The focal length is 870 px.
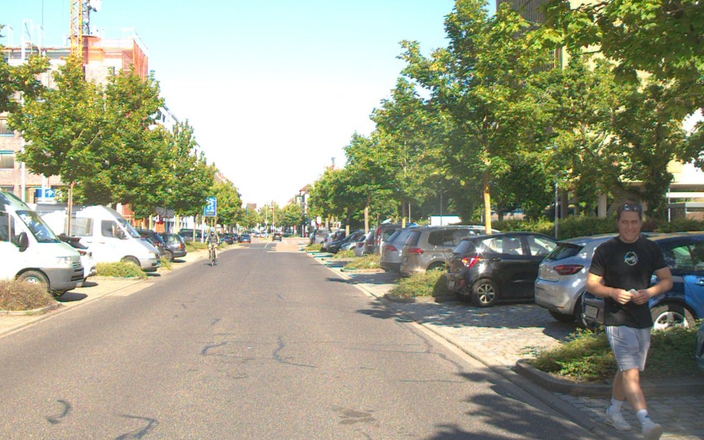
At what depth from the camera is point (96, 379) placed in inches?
355

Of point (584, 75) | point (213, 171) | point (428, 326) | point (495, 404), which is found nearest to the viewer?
point (495, 404)

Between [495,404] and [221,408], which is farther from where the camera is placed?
[495,404]

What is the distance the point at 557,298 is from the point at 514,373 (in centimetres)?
423

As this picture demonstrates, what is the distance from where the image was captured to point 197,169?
60422mm

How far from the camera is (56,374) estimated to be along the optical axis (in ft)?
30.7

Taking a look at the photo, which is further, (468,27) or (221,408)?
(468,27)

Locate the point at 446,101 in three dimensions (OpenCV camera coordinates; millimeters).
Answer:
(2384, -2871, 22154)

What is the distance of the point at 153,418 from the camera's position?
716 cm

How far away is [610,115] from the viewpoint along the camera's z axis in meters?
34.7

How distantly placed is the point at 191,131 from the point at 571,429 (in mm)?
55969

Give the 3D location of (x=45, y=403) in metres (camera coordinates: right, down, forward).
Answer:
(-2.81, 1.60, 7.80)

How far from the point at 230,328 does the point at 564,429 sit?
24.6 feet

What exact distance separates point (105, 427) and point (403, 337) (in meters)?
6.86

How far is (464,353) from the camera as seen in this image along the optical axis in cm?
1163

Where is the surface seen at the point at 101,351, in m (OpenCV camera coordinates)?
(-3.29, 1.64, 11.22)

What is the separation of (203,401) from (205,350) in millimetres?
3299

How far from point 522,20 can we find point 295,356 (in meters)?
4.76

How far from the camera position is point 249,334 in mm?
12990

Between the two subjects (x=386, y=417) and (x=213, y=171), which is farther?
(x=213, y=171)

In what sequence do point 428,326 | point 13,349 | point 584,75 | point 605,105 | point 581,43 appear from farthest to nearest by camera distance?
point 584,75
point 605,105
point 428,326
point 13,349
point 581,43

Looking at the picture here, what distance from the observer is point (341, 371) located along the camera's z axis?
32.0 feet

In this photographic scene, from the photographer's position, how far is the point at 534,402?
8.21 meters
